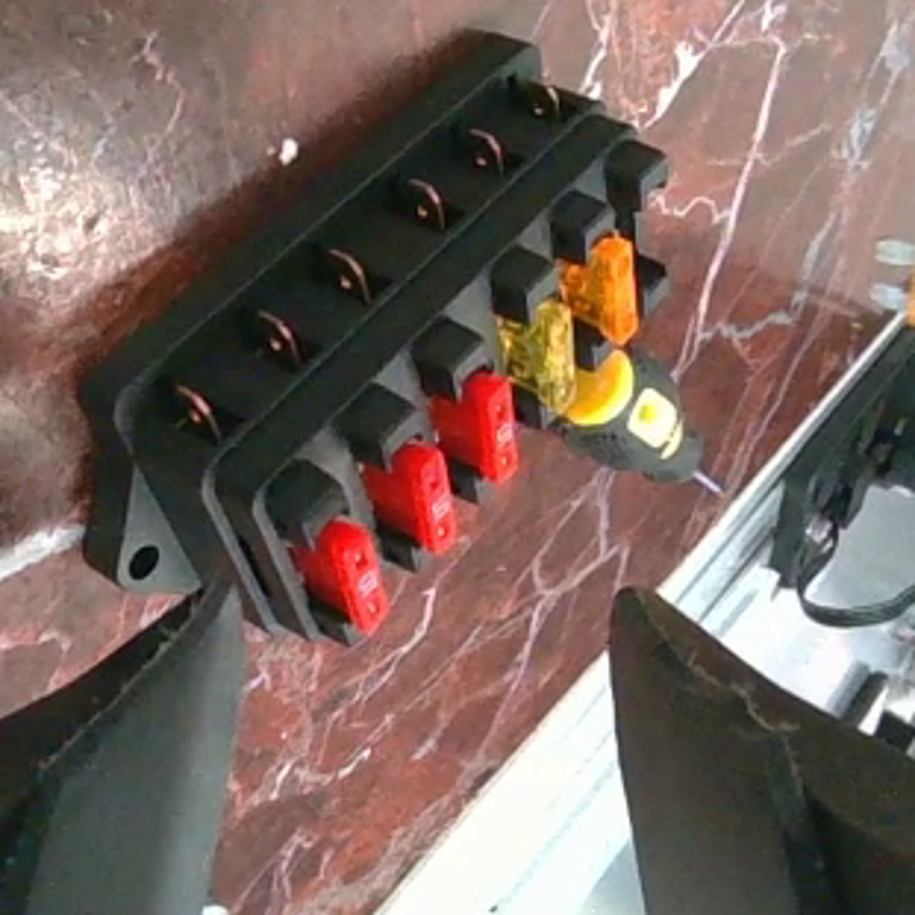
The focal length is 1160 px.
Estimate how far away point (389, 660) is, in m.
0.242
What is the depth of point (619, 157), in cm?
17.7
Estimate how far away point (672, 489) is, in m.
0.340
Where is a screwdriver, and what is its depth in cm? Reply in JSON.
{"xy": [625, 422], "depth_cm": 23.0}
